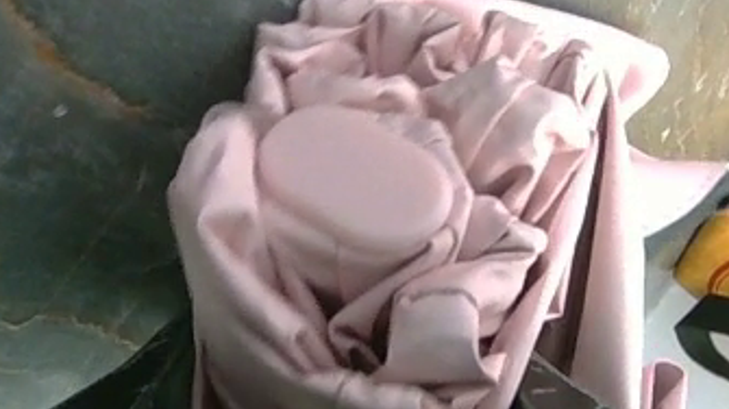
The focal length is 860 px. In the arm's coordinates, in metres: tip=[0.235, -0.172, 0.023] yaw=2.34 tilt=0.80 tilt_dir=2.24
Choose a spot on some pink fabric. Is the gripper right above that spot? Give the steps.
Pink fabric: at (384, 218)
Spot straight below the gripper: (261, 261)
Error right in the image ~ -0.007 m (as if seen from straight overhead; perspective puts the point's pixel right of the landing spot)
Error up in the image ~ 0.052 m
Image right, in the arm's axes = (cos(yaw), sin(yaw)) = (cos(2.34), sin(2.34)) = (-0.696, 0.718)
Image up, in the arm's axes = (-sin(yaw), cos(yaw)) = (-0.718, -0.696)
Move = error right * image right + error up * image up = -0.007 * (-0.696, 0.718) + 0.052 * (-0.718, -0.696) = (-0.032, -0.041) m
Goal = tip + move = (0.235, -0.172) + (-0.032, -0.041) = (0.203, -0.213) m
Distance to move = sqrt((-0.032)**2 + (-0.041)**2) = 0.052 m
Lined up (within 0.02 m)? 0.052 >= 0.02, so no
